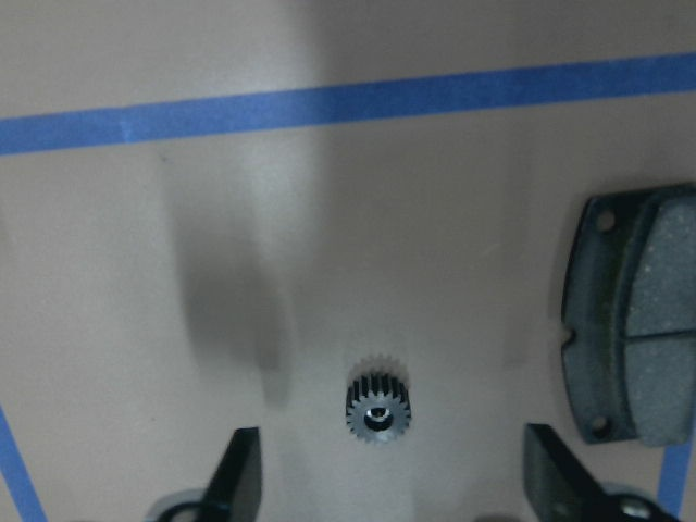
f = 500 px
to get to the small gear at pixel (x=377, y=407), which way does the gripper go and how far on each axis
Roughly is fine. Left by 0 cm; up by 1 cm; forward by 1 cm.
